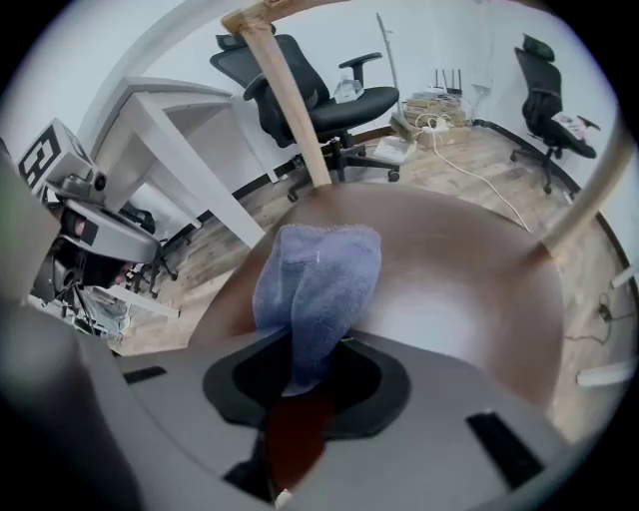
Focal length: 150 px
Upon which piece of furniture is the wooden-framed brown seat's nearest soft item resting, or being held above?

A brown chair

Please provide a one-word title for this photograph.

Workspace

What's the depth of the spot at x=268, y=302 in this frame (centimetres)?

10.5 cm

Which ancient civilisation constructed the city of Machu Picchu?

The Inca civilisation

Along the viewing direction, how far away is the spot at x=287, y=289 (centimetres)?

10.1 cm

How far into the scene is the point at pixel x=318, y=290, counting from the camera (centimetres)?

9.0 cm

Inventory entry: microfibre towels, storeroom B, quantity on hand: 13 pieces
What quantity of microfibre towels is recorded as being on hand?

The recorded quantity on hand is 13 pieces.

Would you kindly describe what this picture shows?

A wide-angle view from a gripper shows a bluish-purple cloth held at a brown chair seat, with black office chairs, a white table and assorted equipment in the room behind.

